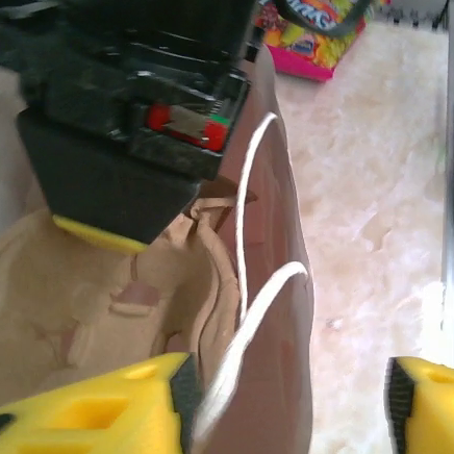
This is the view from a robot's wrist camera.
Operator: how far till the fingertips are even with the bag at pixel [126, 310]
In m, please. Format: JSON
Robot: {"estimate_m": 0.07}
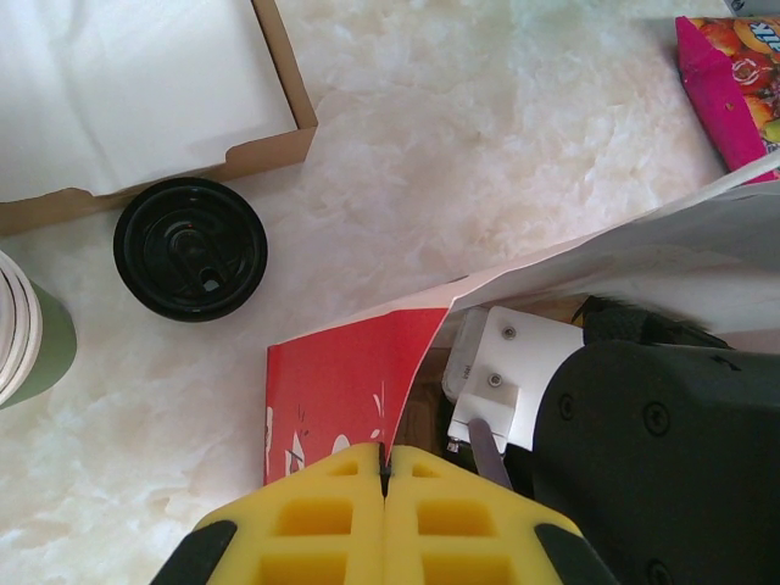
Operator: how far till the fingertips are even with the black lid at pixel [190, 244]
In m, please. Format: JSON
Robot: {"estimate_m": 0.22}
